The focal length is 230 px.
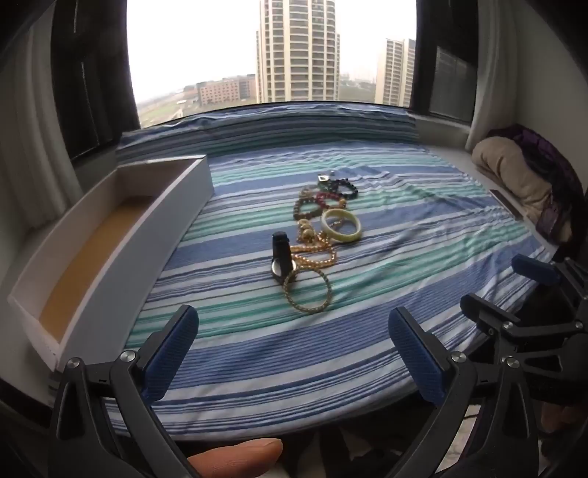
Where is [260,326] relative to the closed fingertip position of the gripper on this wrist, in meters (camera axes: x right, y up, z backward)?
(-0.040, -0.072, -0.147)

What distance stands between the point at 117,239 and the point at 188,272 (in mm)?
238

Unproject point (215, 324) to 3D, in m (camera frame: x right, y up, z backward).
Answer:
(-0.101, -0.108, -0.278)

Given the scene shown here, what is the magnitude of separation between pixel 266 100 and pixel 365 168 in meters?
0.503

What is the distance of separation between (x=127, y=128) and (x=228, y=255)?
0.759 m

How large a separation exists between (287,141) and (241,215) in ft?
1.363

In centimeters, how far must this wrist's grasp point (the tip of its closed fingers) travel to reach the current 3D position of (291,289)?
19.1

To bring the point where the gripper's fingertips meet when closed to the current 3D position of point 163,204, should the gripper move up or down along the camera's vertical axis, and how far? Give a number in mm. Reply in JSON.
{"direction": "up", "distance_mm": 99}

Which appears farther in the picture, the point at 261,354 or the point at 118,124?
the point at 118,124

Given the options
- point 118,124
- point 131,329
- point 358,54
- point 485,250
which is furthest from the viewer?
point 358,54

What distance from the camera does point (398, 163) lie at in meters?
0.645

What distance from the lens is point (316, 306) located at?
29.8cm

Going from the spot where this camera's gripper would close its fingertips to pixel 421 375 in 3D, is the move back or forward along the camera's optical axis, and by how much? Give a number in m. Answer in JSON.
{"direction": "back", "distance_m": 0.059}

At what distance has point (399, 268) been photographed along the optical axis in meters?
0.341

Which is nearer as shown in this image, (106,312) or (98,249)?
(106,312)

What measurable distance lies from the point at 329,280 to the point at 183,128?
0.671m

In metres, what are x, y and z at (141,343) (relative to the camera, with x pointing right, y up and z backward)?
(-0.212, -0.141, -0.246)

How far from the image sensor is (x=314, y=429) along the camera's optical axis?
0.192 metres

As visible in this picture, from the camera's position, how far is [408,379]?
0.213 metres

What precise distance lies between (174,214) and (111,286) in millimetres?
180

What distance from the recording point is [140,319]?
273mm

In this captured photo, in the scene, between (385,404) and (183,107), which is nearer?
(385,404)

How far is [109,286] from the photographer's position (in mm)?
220

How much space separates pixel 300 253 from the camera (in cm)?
37.2

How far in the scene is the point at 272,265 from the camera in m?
0.335

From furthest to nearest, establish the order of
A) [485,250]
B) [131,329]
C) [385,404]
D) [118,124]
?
1. [118,124]
2. [485,250]
3. [131,329]
4. [385,404]

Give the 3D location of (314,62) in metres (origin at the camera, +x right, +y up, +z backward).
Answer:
(0.091, 0.737, -0.705)
